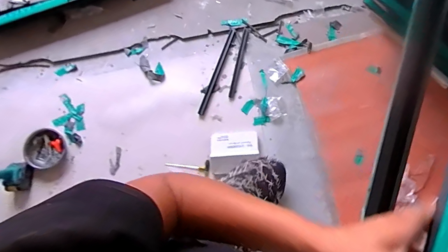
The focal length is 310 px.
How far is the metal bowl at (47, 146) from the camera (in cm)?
141.9
